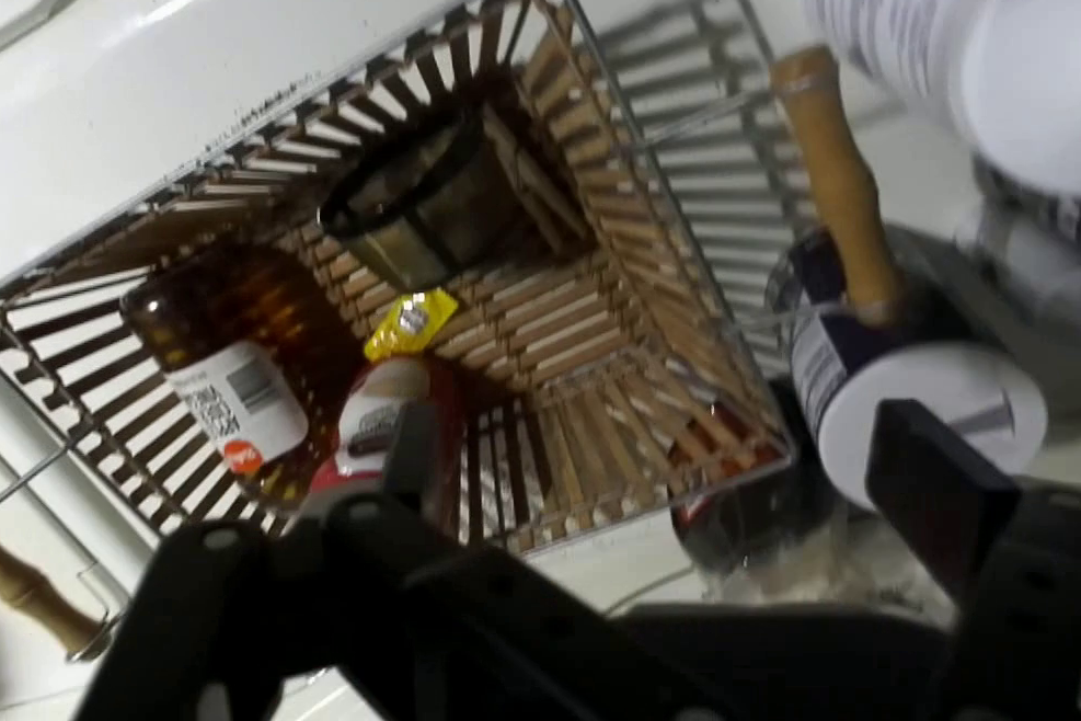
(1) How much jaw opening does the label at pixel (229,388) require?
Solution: roughly 49 mm
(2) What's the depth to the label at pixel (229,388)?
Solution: Estimated at 414 mm.
